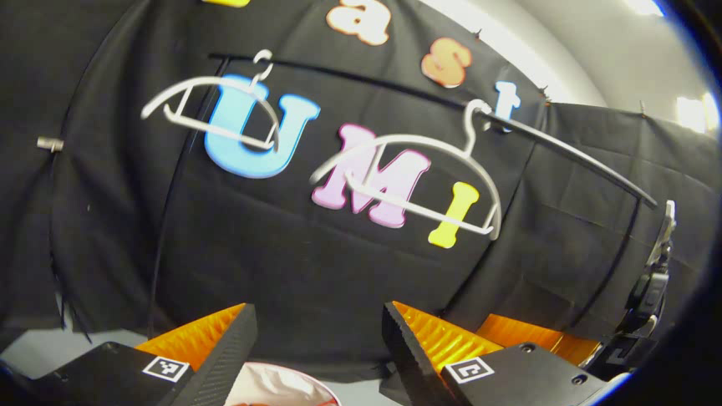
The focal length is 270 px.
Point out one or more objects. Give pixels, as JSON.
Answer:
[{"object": "thin black rail", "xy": [372, 85]}, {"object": "laundry hamper", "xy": [312, 390]}]

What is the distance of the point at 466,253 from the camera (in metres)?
1.026

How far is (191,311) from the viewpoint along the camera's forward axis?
807mm

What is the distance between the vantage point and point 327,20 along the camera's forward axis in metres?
0.724

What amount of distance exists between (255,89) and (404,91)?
556mm

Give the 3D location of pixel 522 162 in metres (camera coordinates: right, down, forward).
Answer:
(0.632, -0.160, 0.888)

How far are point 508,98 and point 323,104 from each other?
0.757 meters

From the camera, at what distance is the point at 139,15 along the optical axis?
1.485 ft

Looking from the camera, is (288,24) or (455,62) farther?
(455,62)

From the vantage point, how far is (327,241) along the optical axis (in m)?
0.864

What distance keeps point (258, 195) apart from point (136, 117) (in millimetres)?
514

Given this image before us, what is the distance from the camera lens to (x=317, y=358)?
99.0 cm

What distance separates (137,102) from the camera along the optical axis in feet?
1.859

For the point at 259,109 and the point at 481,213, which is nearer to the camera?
the point at 259,109

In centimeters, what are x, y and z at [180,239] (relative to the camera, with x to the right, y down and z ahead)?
(-59.0, 15.0, 73.1)

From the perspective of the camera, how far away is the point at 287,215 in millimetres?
809

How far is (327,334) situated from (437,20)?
5.000ft
